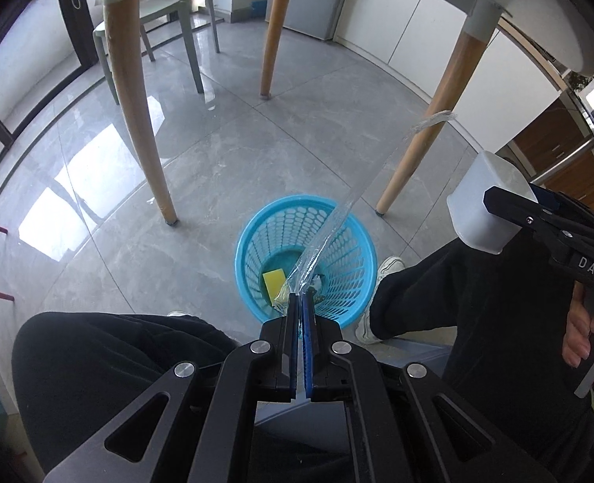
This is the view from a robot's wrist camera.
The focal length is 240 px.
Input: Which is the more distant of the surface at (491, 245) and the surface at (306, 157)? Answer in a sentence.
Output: It would be the surface at (306, 157).
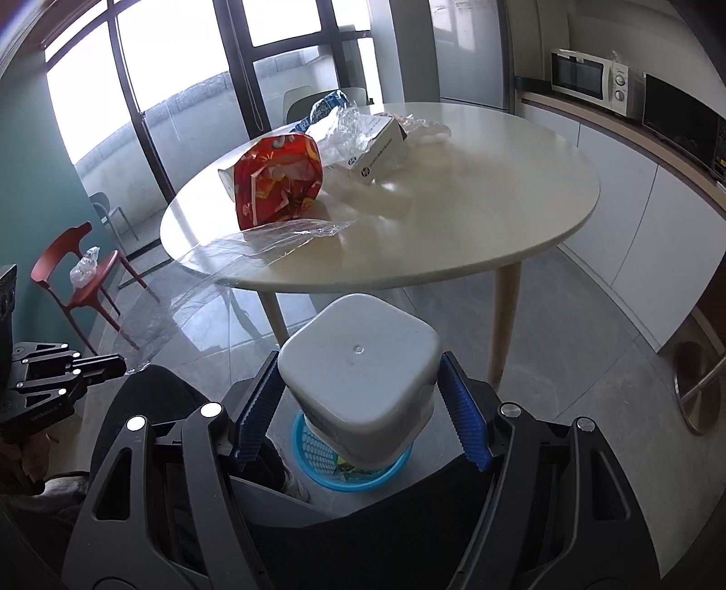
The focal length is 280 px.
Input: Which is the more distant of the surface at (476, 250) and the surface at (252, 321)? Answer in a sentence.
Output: It would be the surface at (252, 321).
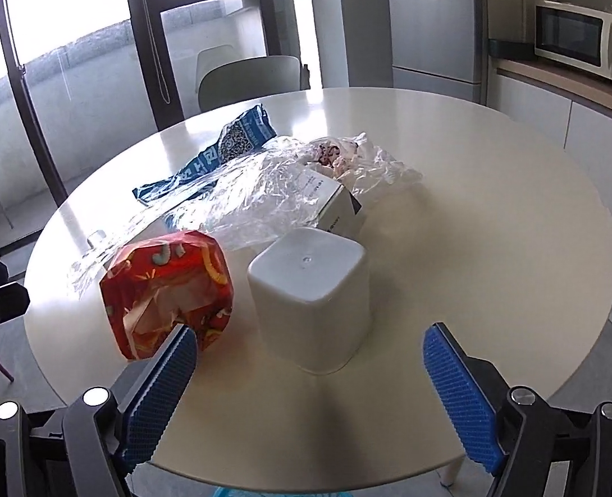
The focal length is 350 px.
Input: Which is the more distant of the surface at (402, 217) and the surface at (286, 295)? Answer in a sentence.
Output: It would be the surface at (402, 217).
